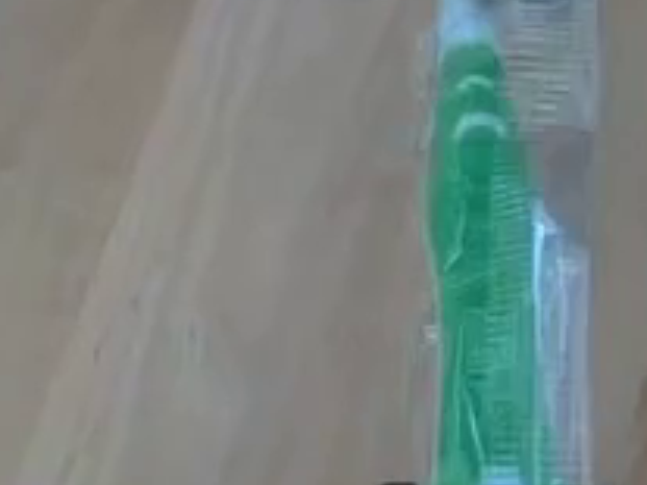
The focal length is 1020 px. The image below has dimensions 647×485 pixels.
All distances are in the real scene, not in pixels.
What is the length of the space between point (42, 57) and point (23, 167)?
0.091 feet

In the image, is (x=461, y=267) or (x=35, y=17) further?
(x=35, y=17)

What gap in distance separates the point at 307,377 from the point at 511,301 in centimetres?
15.1

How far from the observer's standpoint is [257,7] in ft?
0.868

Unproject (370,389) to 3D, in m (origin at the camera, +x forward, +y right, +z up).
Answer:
(0.247, 0.012, -0.036)

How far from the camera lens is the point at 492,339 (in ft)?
0.326

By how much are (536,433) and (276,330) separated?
0.158m

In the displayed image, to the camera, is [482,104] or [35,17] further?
[35,17]

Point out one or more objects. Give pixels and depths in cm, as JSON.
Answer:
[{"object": "green toothbrush", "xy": [476, 245], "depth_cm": 10.4}]

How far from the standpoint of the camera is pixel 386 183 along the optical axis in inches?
10.10

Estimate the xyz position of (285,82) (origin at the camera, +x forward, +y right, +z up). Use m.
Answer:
(0.261, -0.009, 0.039)

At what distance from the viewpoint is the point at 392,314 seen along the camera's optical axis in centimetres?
25.0

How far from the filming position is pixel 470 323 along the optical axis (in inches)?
3.97

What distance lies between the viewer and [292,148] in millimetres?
258

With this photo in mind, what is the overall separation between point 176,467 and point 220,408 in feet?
0.058

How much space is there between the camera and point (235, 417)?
9.66 inches

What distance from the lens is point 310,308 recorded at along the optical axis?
0.822 feet
